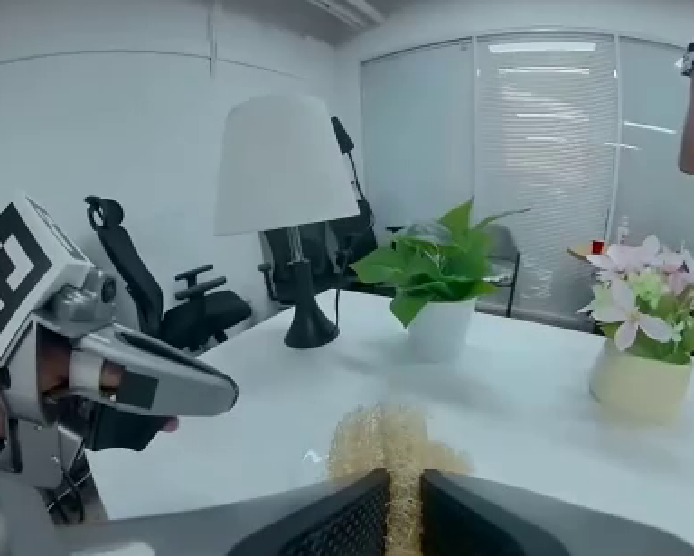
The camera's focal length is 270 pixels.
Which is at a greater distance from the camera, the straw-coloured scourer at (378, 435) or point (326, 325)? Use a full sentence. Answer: Of the straw-coloured scourer at (378, 435) and point (326, 325), the more distant from the viewpoint is point (326, 325).
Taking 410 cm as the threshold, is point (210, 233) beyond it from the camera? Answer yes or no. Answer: No.
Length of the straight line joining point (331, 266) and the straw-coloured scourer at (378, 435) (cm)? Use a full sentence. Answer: The distance separating point (331, 266) and the straw-coloured scourer at (378, 435) is roughly 230.6 cm.
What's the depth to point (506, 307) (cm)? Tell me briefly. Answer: Point (506, 307) appears at a camera distance of 192.6 cm.
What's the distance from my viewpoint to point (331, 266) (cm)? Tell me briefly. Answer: Point (331, 266) sits 240.3 cm from the camera.
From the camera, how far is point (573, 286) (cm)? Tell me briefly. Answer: The camera sees point (573, 286) at a depth of 165.9 cm.
